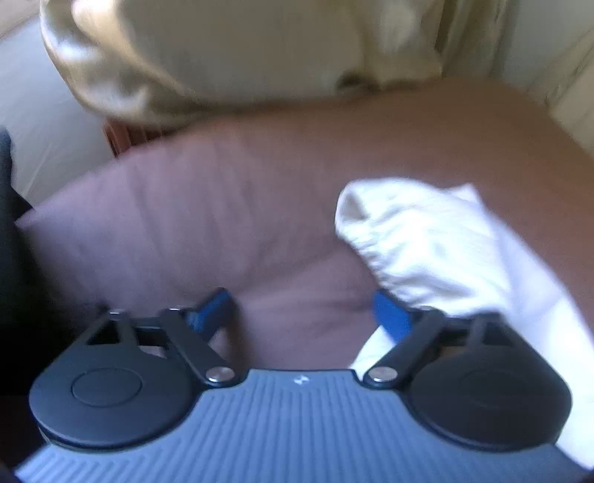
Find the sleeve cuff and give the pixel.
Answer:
(419,237)

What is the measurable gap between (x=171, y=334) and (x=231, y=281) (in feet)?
0.231

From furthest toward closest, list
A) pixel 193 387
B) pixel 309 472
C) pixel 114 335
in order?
pixel 114 335 > pixel 193 387 > pixel 309 472

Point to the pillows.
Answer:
(241, 48)

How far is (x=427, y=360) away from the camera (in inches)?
2.92

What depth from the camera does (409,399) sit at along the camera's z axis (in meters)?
0.053

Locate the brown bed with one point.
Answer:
[222, 208]

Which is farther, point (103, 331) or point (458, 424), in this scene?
point (103, 331)

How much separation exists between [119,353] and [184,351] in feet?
0.066

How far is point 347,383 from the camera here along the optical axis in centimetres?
6.1

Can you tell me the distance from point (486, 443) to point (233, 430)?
0.168 feet

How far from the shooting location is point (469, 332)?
0.081 meters

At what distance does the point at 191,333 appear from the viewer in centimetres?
8.3

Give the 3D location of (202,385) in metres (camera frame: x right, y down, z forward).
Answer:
(-0.025, 0.036, 0.061)

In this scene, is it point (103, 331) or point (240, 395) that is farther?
point (103, 331)

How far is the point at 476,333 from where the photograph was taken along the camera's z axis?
7.8 cm

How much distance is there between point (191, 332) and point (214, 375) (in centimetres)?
2.5

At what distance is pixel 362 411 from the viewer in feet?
0.167

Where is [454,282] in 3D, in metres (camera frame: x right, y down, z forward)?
(0.074, 0.019, 0.119)

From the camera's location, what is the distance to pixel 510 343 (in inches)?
2.71
